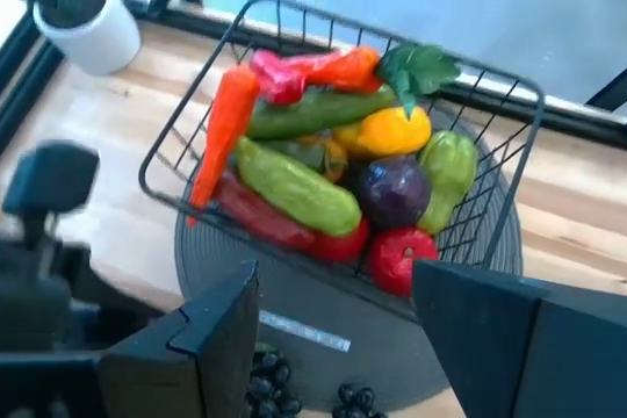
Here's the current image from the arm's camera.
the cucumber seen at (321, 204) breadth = 4 centimetres
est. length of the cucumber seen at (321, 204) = 12 centimetres
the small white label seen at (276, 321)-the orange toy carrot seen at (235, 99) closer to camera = the orange toy carrot
